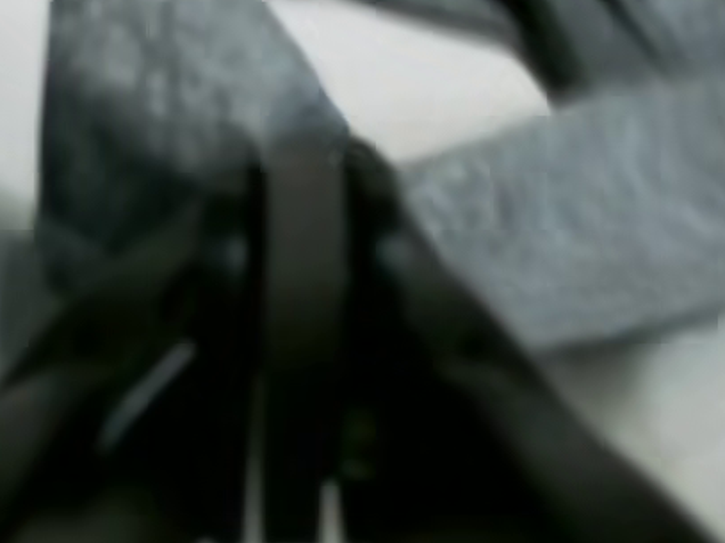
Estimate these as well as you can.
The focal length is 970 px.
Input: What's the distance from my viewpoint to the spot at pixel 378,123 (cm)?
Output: 28.7 cm
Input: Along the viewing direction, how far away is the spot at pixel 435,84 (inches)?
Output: 11.6 in
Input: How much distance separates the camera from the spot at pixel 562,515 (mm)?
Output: 66 mm
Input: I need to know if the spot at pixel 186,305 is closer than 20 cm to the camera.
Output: Yes
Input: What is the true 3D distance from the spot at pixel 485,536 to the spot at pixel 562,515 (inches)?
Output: 0.5 in
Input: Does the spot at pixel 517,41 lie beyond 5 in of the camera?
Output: Yes
